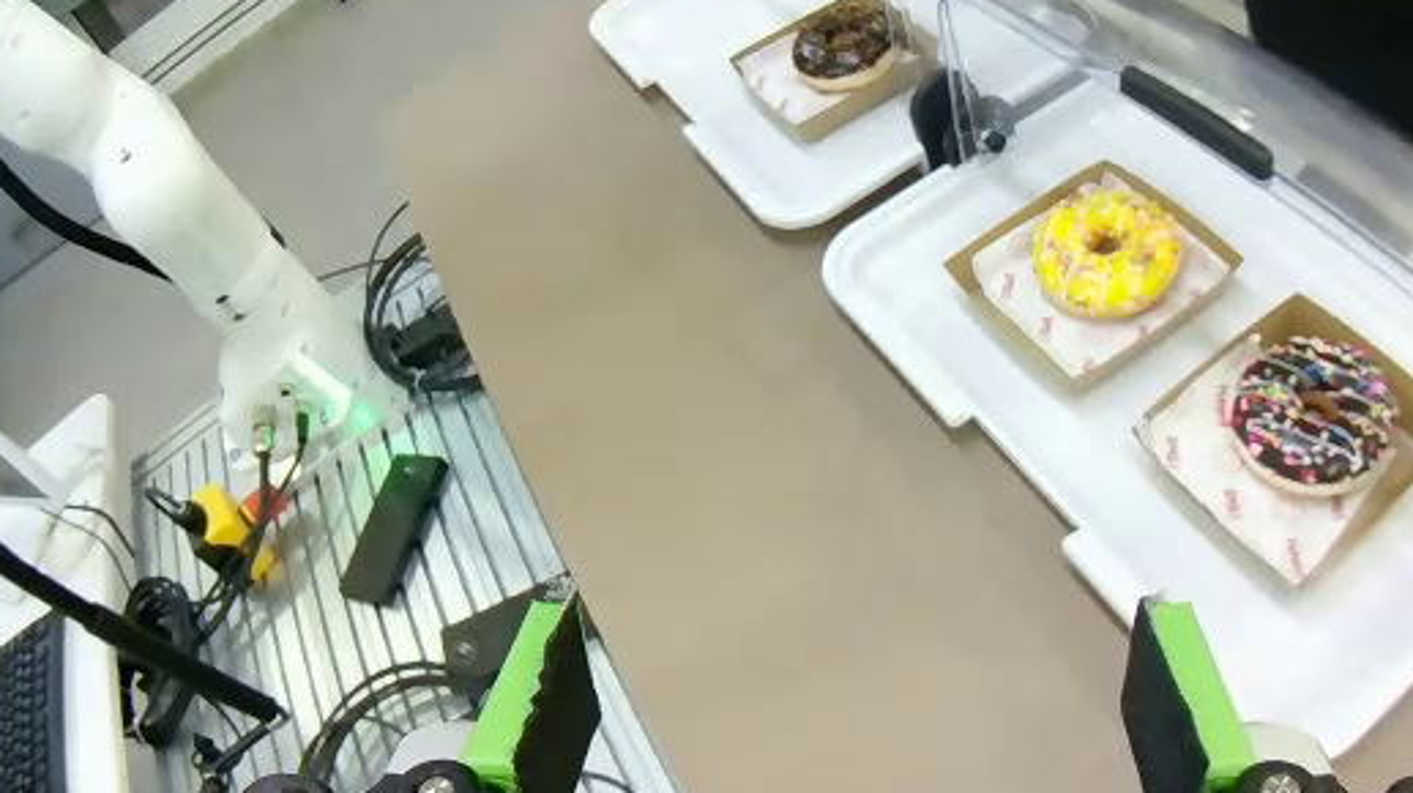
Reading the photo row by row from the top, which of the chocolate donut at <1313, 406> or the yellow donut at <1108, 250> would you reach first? The yellow donut.
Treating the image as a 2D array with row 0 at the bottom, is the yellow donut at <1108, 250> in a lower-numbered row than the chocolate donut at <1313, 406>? No.
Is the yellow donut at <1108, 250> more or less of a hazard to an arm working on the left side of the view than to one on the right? Less.
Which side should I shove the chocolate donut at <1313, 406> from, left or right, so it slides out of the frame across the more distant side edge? Right.
